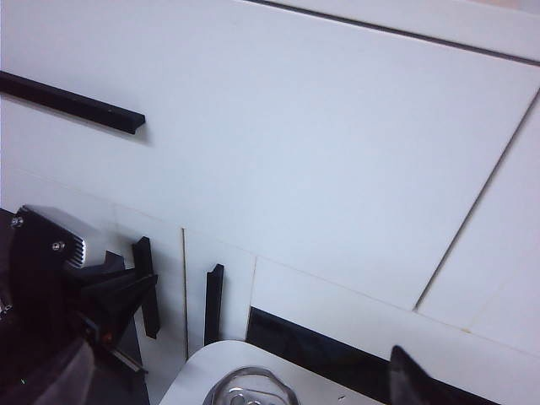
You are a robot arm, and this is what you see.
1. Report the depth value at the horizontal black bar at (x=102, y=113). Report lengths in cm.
26.7
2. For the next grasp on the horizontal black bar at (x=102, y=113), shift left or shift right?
left
